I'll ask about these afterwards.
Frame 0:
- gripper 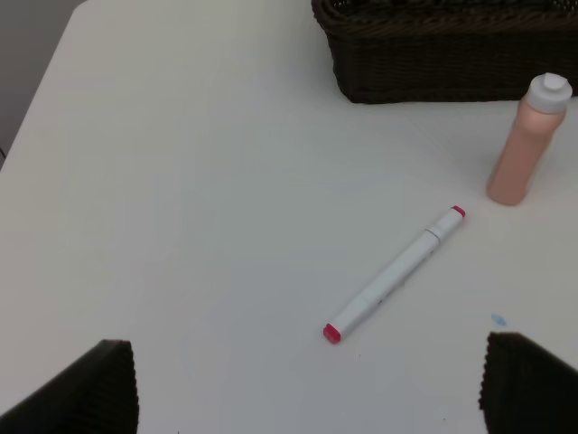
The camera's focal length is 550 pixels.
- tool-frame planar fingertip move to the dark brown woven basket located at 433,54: 4.4 inches right / 0.9 inches up.
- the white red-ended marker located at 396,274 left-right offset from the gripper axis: 2.8 inches right.
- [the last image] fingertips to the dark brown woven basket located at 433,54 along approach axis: 14.2 inches.
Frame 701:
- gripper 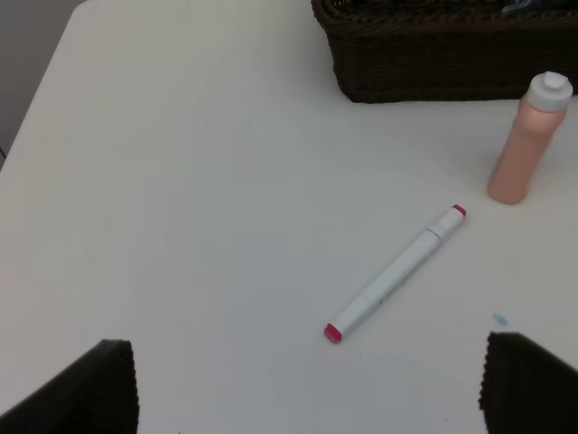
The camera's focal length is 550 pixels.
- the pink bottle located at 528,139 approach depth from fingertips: 10.3 inches.
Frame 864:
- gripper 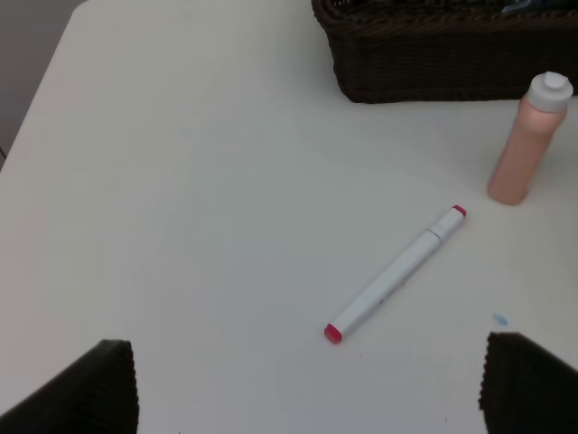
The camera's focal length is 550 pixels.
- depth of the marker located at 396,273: 15.1 inches.
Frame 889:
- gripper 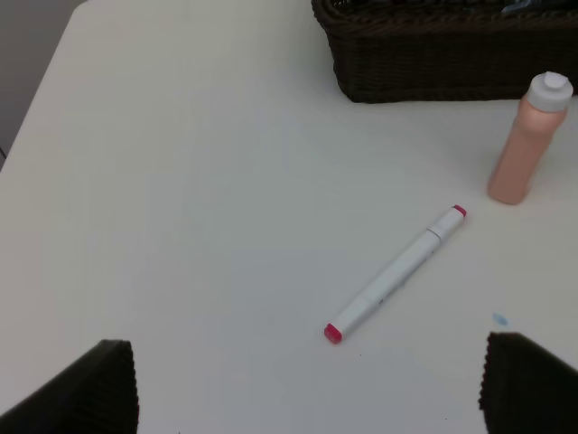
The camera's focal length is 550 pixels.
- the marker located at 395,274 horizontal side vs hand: Right.
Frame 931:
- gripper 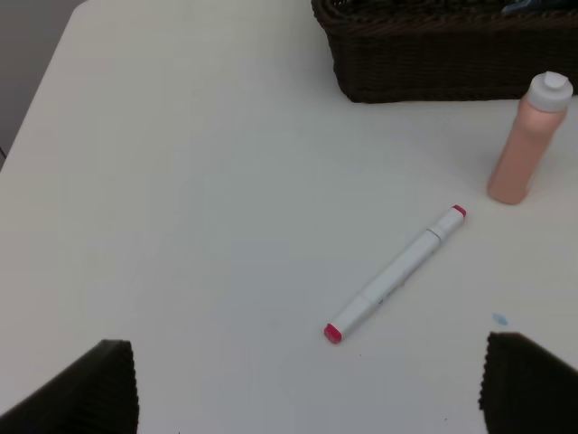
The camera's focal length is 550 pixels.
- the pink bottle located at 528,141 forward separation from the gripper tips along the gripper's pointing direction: 10.3 inches.
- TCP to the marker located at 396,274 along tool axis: 9.3 inches.
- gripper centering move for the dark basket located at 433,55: 4.4 inches right / 0.9 inches up.
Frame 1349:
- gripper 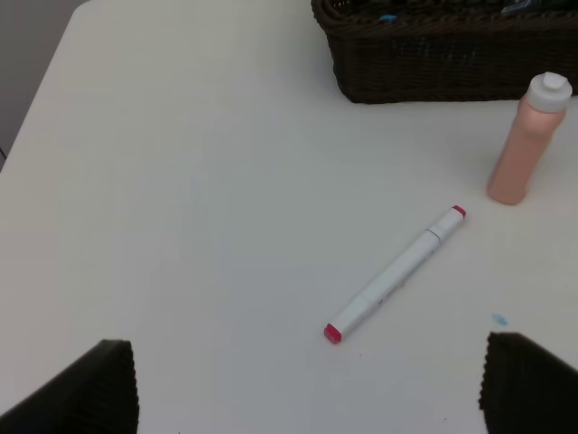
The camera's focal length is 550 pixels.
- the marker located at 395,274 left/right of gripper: Right.
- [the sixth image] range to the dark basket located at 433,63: 19.2 inches.
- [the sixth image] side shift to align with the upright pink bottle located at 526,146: 6.9 inches right.
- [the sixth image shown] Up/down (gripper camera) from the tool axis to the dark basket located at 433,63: Up.
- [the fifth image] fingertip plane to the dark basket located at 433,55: 14.3 inches.
